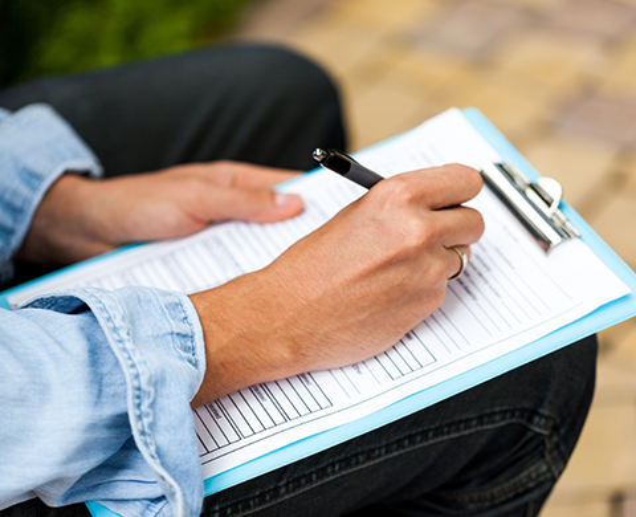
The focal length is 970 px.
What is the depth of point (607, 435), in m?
0.71
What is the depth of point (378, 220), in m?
0.46
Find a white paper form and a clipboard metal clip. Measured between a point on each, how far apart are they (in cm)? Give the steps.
White paper form: at (423, 354), depth ≈ 46.9 cm
Clipboard metal clip: at (531, 203), depth ≈ 49.8 cm
Gap in the image plane ≈ 9.5 cm
Depth gap = 49.8 − 46.9 = 2.9 cm
Straight-line distance = √(gap in the image plane² + depth gap²) = √(9.5² + 2.9²) = 9.9 cm
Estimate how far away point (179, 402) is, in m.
0.42
